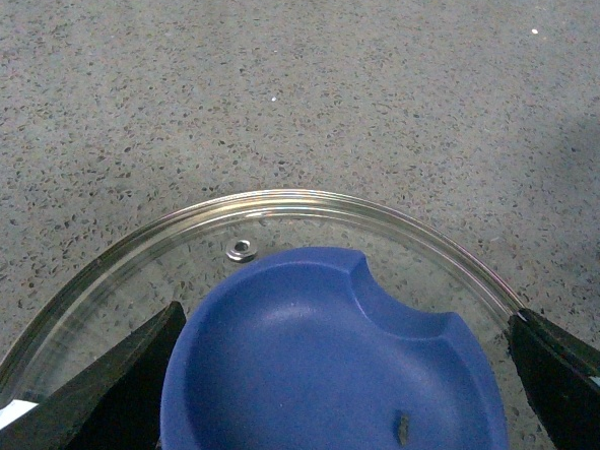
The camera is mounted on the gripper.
Depth to the surface at (35,354), please.
Approximately 0.111 meters.

How far back from the lens is the surface at (138,145)?
Approximately 0.168 meters.

Determine the distance from the surface at (35,354) to the surface at (173,248).
Approximately 0.049 meters.

Which is nearer to the camera, would you say: the surface at (453,446) or the surface at (173,248)?
The surface at (453,446).

Now determine: the surface at (510,26) or the surface at (78,222), which is farther from the camera?
The surface at (510,26).

Looking at this photo, what's the depth of the surface at (470,228)?
Approximately 0.162 meters.

